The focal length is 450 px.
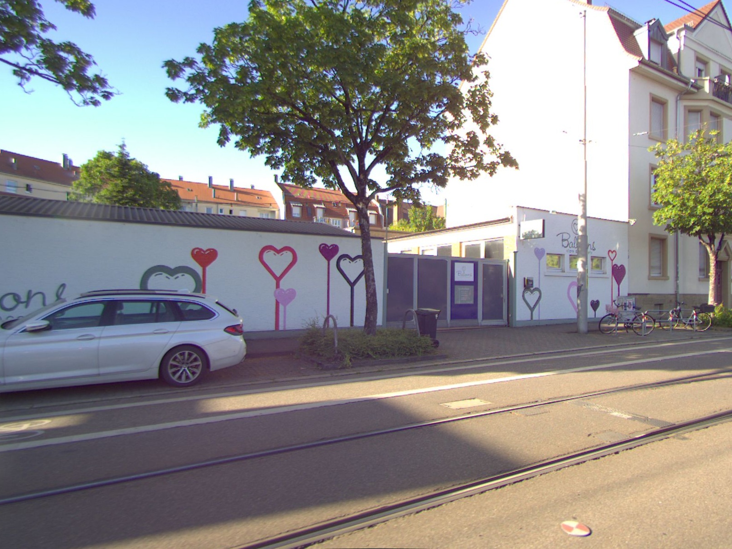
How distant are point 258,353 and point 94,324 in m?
3.64

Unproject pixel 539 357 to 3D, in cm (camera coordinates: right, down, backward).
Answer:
(369, 171, -948)

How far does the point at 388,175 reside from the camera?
12.0m

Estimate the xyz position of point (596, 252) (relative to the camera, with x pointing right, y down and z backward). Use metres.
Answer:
(9.71, -0.88, -18.69)

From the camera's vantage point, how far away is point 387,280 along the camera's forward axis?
13.9 metres

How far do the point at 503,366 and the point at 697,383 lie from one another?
10.0ft

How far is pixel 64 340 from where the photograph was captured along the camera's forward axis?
6.59 m

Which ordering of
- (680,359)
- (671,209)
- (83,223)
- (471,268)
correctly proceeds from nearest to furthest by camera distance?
(680,359), (83,223), (471,268), (671,209)

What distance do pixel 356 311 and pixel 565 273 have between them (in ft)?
30.9

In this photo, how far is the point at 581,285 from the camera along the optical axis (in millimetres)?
14945

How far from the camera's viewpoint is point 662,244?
21269 millimetres

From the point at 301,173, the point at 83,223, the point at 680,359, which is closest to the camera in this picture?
the point at 680,359

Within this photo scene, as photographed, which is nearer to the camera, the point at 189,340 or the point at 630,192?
the point at 189,340

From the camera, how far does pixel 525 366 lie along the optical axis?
8603mm

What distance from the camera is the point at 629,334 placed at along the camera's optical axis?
14.2 metres

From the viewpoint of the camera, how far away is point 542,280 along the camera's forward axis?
16989 millimetres

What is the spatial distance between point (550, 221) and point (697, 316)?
21.4 feet

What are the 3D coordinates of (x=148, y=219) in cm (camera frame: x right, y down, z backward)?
(-495, -119, -1039)

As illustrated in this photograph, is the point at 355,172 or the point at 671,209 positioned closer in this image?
the point at 355,172

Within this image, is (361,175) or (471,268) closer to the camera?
(361,175)

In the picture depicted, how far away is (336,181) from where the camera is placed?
417 inches

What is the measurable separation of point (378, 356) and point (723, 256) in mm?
23746

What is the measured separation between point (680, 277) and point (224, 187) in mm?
65278
